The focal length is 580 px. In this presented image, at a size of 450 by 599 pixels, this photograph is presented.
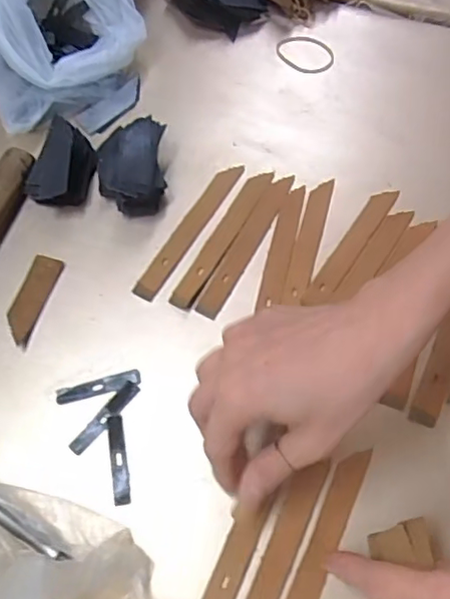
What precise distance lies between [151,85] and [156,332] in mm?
220

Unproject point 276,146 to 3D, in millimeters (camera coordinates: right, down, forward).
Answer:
(41, -121, 455)

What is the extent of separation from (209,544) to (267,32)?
419 mm

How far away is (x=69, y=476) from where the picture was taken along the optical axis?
364 millimetres

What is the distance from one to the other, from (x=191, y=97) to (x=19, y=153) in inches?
5.63

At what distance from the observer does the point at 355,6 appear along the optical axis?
522mm

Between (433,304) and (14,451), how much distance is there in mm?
265

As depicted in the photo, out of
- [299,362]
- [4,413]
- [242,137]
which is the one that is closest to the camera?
[299,362]

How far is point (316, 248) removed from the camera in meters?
0.415

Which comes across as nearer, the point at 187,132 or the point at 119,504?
the point at 119,504

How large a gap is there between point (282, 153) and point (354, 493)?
0.254 meters

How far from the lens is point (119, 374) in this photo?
0.388 meters

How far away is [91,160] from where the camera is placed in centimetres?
45.9

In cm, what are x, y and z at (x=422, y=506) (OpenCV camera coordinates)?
(11.7, 12.2, 34.3)

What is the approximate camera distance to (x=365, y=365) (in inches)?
11.09

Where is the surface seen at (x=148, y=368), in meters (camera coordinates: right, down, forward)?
(-0.049, 0.044, 0.389)

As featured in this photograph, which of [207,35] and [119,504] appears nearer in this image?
[119,504]

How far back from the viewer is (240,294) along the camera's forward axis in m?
0.407

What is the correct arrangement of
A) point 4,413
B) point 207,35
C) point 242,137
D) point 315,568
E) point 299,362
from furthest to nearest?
1. point 207,35
2. point 242,137
3. point 4,413
4. point 315,568
5. point 299,362

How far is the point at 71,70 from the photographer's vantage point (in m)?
0.478

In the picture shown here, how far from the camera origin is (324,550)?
13.05 inches

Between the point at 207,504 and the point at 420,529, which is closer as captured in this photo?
the point at 420,529

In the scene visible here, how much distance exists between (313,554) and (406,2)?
0.471 metres
